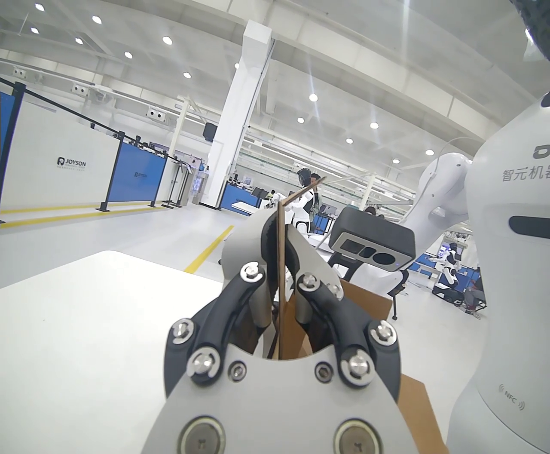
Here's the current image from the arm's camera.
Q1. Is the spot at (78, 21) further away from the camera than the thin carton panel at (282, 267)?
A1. yes

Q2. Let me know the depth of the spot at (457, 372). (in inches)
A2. The depth is 70.6 in.

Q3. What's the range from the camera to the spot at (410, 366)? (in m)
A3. That's 1.728 m.

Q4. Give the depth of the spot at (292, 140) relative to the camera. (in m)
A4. Its depth is about 6.253 m.

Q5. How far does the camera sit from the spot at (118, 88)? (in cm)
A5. Somewhere near 508.9 cm.

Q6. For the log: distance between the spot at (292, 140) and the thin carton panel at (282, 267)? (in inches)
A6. 263.9 in

